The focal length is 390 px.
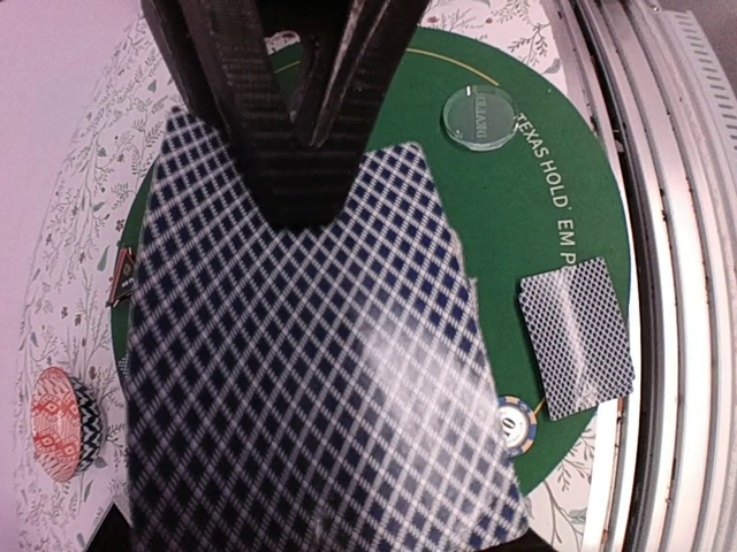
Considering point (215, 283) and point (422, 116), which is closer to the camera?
point (215, 283)

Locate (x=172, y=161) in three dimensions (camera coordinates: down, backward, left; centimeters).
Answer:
(-2.1, -6.7, 3.7)

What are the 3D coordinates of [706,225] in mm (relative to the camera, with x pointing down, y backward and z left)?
(-33, -212, -251)

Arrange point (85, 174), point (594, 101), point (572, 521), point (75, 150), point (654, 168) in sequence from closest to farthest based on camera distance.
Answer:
1. point (572, 521)
2. point (654, 168)
3. point (594, 101)
4. point (85, 174)
5. point (75, 150)

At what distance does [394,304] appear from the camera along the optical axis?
7.2cm

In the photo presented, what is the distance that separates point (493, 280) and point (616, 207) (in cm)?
10.8

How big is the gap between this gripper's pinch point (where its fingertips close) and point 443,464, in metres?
0.04

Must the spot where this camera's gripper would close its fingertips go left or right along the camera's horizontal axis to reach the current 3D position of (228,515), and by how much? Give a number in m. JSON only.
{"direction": "left", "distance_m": 0.020}

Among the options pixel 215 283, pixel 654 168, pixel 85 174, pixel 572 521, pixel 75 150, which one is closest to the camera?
pixel 215 283

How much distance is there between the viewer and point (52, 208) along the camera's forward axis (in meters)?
0.47

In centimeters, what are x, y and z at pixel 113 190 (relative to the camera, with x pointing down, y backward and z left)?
(-10.0, -41.6, 31.6)

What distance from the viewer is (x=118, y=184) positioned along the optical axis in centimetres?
41.6

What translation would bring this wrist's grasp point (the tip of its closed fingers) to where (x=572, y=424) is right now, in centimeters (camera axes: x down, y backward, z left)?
(4.7, -11.9, -13.2)

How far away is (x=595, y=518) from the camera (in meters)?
0.19

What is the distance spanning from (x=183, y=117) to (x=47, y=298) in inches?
20.84

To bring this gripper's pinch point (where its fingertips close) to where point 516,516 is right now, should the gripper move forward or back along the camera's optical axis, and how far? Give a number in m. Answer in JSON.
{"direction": "back", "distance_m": 0.038}

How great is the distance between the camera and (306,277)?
0.07m

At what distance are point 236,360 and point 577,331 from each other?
0.23 m

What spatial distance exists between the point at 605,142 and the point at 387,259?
0.912 feet

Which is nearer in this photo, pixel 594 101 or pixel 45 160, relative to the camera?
pixel 594 101

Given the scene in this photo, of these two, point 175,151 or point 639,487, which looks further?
point 639,487

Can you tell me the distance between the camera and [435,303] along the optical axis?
73 millimetres

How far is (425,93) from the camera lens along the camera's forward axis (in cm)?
31.1

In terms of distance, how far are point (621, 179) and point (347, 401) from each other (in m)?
0.29

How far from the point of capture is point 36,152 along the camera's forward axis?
17.54 inches

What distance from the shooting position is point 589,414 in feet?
0.69

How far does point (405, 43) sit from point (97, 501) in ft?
1.60
